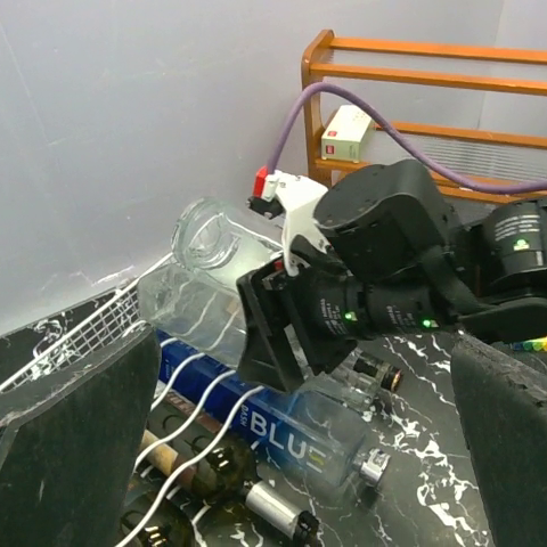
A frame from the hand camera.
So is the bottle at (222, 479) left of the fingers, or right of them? Left
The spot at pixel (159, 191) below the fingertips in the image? No
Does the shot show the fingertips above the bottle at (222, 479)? Yes
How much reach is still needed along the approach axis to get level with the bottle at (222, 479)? 7.4 centimetres
